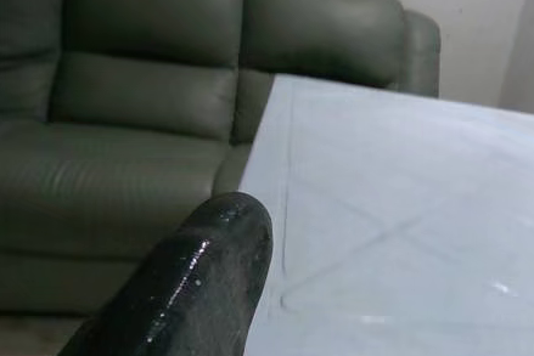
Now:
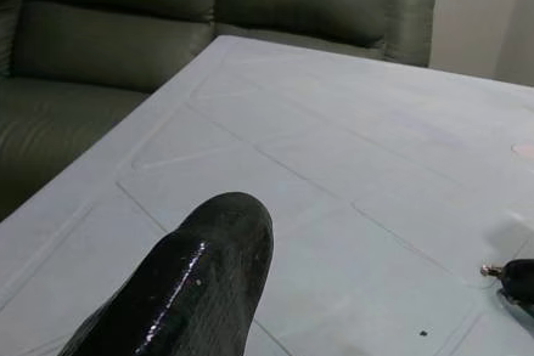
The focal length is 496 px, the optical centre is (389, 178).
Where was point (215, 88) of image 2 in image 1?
[302, 116]
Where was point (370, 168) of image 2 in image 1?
[461, 174]
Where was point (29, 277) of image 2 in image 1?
[281, 237]
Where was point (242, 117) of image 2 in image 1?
[339, 137]
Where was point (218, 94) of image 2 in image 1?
[307, 121]
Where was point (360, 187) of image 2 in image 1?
[463, 187]
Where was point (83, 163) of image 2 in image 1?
[252, 167]
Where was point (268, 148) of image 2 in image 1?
[376, 160]
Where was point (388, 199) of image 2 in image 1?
[489, 195]
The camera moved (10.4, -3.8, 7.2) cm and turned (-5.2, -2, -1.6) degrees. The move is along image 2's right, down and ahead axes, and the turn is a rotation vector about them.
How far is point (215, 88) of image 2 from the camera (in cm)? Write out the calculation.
In image 1: (302, 116)
Lens distortion: small
Corrected for the turn = (302, 116) rotated by (5.2, 2, 1.6) degrees = (321, 68)
Disparity in x = 321 − 215 = 106 px
Pixels from centre = 321 − 389 = -68 px
Depth = (focal length × move right − pixels from centre × move ahead) ÷ disparity = (496 × 10.4 − (-68) × 7.2) ÷ 106 = (5158.4 − (-489.6)) ÷ 106 = 5648 ÷ 106 = 53.3 cm
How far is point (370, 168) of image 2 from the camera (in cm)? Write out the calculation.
In image 1: (461, 174)
Lens distortion: small
Corrected for the turn = (461, 174) rotated by (5.2, 2, 1.6) degrees = (480, 131)
Disparity in x = 480 − 370 = 110 px
Pixels from centre = 480 − 389 = 91 px
Depth = (focal length × move right − pixels from centre × move ahead) ÷ disparity = (496 × 10.4 − 91 × 7.2) ÷ 110 = (5158.4 − 655.2) ÷ 110 = 4503.2 ÷ 110 = 40.9 cm
